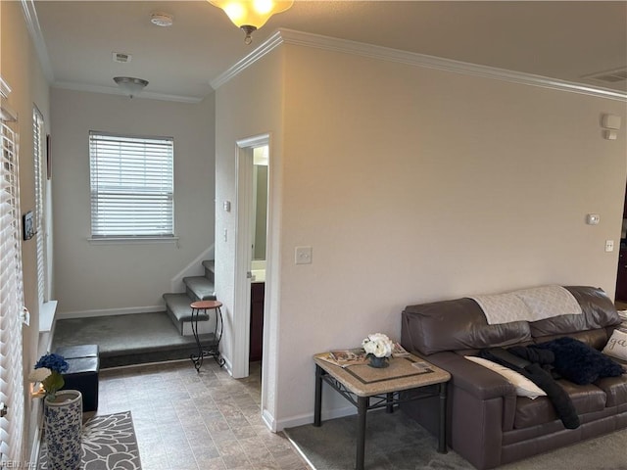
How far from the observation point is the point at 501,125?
3.78 meters

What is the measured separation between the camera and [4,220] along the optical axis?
1.81m

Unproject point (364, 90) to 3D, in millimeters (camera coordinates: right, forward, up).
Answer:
(354, 3232, 994)

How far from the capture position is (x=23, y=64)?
2.58m

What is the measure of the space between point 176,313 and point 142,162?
1832mm

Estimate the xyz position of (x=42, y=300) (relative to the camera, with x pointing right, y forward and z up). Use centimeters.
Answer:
(-224, 389, -54)

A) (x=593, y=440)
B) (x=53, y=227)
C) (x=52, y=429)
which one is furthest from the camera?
(x=53, y=227)

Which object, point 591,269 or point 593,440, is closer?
point 593,440

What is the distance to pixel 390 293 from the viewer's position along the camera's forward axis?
351 centimetres

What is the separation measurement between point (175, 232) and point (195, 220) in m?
0.27

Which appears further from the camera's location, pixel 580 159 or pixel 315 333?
pixel 580 159

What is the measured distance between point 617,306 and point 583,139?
3.88 meters

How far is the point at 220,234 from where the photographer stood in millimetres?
4398

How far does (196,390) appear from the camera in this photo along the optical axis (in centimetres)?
383

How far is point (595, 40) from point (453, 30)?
92cm

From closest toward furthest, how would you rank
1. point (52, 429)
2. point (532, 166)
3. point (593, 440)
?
point (52, 429) < point (593, 440) < point (532, 166)

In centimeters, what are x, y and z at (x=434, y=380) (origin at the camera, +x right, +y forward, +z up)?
(75, 292, -90)

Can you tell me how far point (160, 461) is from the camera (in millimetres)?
2852

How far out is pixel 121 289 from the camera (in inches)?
210

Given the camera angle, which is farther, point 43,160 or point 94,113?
point 94,113

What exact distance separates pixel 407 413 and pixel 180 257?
129 inches

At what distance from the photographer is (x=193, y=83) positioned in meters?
4.52

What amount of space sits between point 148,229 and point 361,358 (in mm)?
3314
